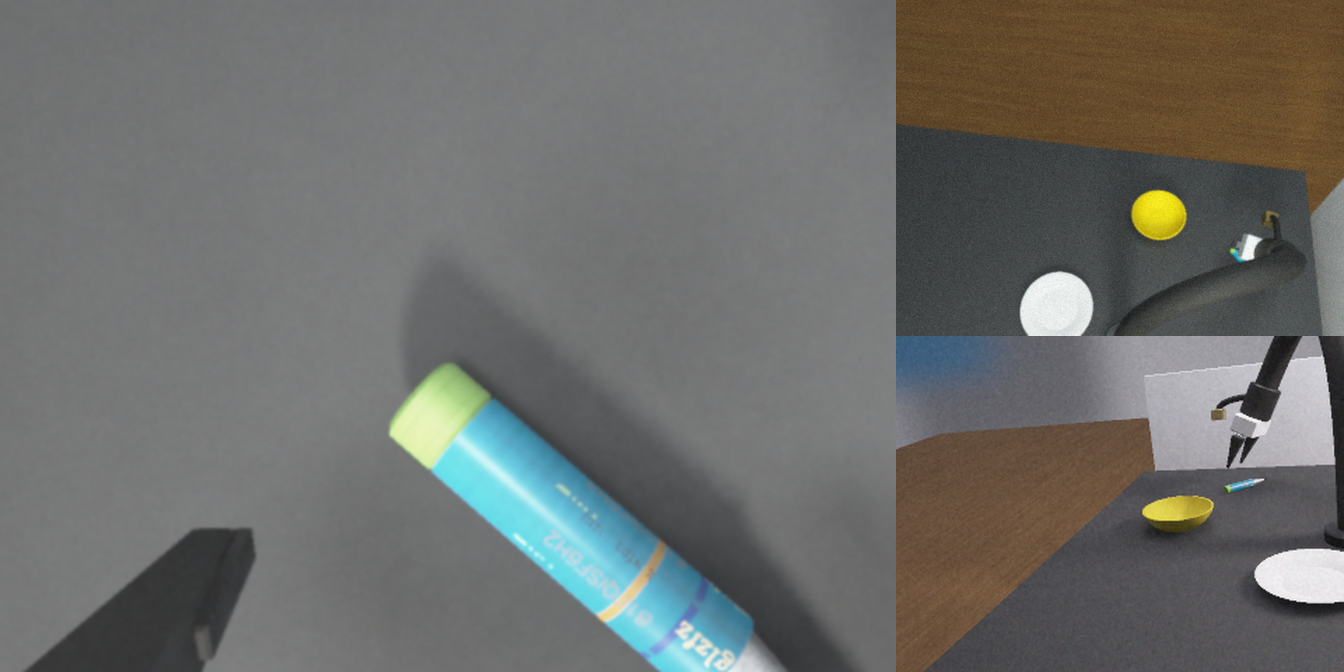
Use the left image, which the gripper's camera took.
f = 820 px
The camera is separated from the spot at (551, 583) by 0.155m.
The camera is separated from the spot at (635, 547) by 0.137m.
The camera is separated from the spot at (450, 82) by 0.158m.
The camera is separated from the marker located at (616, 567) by 0.135m.
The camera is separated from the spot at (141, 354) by 0.175m.
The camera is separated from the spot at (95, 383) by 0.177m.
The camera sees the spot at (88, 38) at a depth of 0.175m.
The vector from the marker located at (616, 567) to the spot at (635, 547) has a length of 0.005m.
